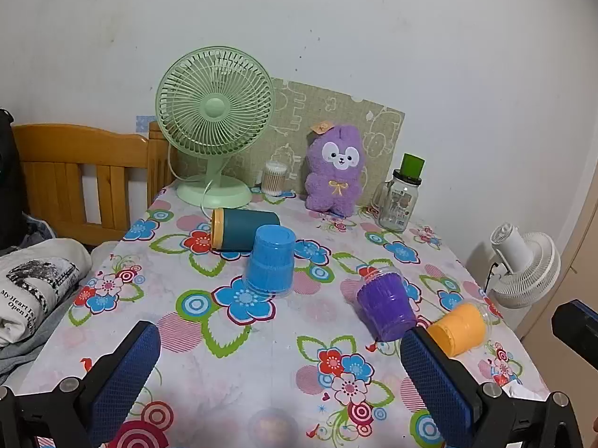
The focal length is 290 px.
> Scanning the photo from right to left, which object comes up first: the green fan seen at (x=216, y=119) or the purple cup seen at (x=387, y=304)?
the purple cup
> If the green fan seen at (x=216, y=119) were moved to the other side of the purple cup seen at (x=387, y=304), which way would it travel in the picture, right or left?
right
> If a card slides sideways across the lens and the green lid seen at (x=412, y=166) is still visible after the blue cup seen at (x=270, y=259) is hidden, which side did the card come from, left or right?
left
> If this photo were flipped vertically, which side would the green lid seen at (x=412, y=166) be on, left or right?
right
